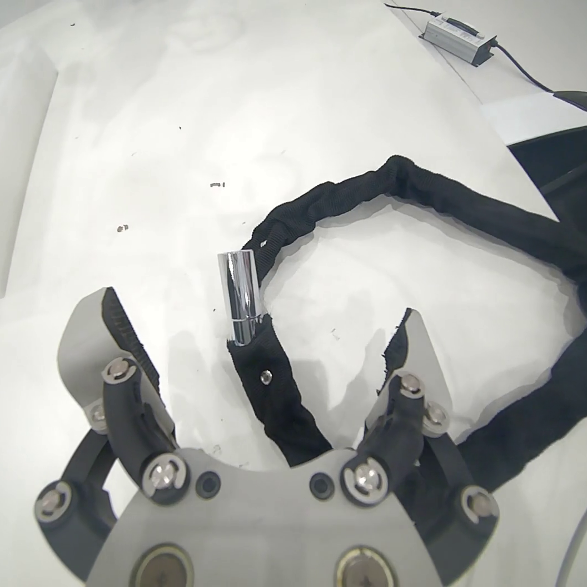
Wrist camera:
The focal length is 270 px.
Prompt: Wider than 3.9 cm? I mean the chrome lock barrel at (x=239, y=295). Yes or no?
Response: no

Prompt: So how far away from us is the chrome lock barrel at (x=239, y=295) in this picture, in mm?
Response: 125 mm

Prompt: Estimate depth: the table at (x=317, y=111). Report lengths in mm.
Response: 212 mm

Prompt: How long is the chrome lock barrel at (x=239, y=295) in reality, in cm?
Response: 4.3 cm

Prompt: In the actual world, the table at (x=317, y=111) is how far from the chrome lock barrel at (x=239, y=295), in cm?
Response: 18.2 cm

